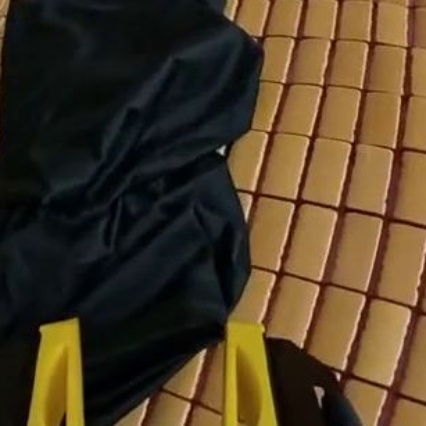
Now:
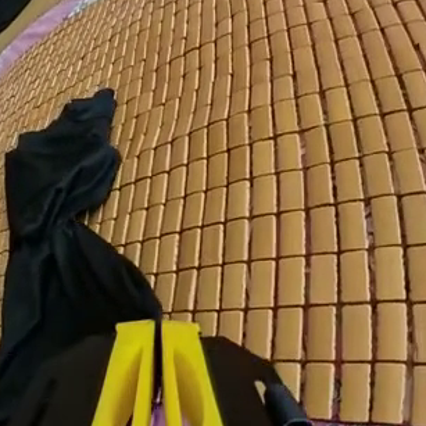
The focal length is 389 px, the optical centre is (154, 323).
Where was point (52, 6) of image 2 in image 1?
out of view
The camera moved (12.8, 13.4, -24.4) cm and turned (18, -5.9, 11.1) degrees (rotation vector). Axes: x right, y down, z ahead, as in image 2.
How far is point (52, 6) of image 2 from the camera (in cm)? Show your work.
Same point in image 1: out of view, so can't triangulate
Depth by eye ≈ 86.1 cm
